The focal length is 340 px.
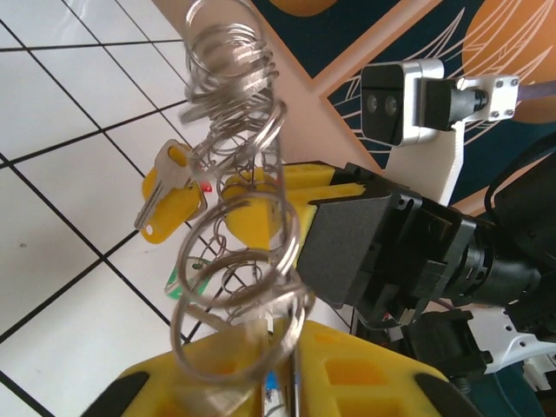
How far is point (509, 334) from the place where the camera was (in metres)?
0.364

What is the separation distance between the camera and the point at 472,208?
63.8 cm

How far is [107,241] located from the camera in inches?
11.36

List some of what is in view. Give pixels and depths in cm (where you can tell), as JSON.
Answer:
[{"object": "green tag", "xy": [176, 290]}, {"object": "yellow key", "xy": [169, 208], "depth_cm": 18.1}]

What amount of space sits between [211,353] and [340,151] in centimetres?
63.0

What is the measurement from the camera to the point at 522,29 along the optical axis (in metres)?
0.495

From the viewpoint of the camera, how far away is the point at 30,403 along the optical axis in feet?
0.659

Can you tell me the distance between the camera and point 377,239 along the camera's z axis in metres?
0.167

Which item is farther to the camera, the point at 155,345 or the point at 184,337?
the point at 184,337

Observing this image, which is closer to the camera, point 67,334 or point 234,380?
point 234,380

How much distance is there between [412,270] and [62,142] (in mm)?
306

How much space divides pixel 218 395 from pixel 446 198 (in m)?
0.154

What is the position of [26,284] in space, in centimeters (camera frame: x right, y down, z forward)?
(-16.8, 5.0, 22.9)

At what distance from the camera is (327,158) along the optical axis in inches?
26.87

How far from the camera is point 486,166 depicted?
601 millimetres

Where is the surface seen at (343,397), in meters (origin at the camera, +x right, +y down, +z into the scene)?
(0.012, 0.032, 0.059)

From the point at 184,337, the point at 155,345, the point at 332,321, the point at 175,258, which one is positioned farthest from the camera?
the point at 332,321

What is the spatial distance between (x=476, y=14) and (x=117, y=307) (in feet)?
2.018
